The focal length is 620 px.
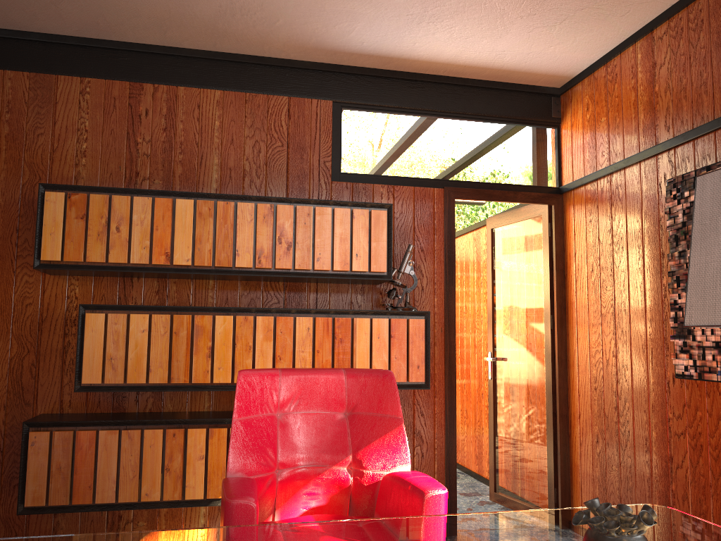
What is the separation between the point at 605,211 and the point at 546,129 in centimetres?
73

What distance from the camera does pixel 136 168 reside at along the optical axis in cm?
320

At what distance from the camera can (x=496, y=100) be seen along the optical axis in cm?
369

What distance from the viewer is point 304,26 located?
10.0 ft

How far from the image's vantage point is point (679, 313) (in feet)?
8.66

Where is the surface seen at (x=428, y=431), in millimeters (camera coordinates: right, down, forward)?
(369, 875, 3395)

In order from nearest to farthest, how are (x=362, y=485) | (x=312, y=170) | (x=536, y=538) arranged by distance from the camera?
1. (x=536, y=538)
2. (x=362, y=485)
3. (x=312, y=170)

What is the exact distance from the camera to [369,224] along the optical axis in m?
3.14

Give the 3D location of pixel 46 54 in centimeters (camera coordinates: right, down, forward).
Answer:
(-159, -109, 316)

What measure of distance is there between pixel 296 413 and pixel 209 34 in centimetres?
200

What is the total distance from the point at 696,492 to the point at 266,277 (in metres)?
2.11

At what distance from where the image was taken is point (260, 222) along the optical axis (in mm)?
2994

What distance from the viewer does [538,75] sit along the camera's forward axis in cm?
359

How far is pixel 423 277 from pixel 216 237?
1.18 metres

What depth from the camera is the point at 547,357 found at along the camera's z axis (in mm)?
3700

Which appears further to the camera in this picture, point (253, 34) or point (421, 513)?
point (253, 34)

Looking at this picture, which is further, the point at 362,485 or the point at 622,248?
the point at 622,248

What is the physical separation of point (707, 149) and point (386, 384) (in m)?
1.69

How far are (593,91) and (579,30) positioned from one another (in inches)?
18.7

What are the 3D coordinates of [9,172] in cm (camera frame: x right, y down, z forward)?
(-172, -48, 307)

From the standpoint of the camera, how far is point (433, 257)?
350 centimetres

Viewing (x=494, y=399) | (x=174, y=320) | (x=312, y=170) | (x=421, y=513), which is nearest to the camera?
(x=421, y=513)

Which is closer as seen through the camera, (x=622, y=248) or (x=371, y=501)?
(x=371, y=501)
